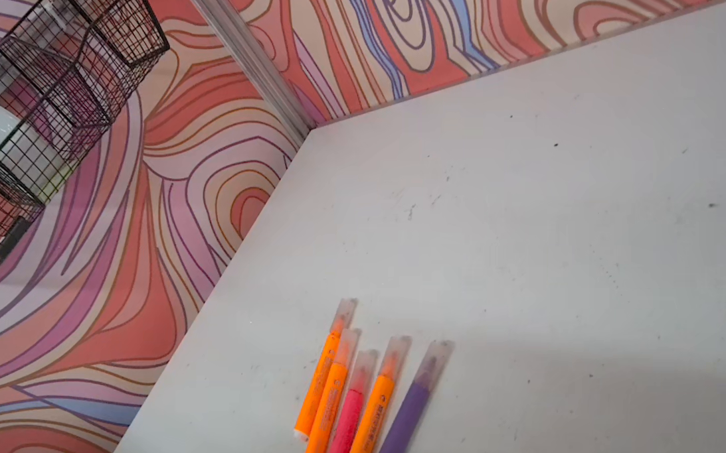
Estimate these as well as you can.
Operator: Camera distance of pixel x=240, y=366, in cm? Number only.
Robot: 49
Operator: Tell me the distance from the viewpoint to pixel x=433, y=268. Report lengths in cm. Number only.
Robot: 44
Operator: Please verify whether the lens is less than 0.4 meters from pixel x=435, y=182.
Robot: no
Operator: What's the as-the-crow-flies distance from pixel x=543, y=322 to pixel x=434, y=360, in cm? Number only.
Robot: 8
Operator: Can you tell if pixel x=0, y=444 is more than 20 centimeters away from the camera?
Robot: yes
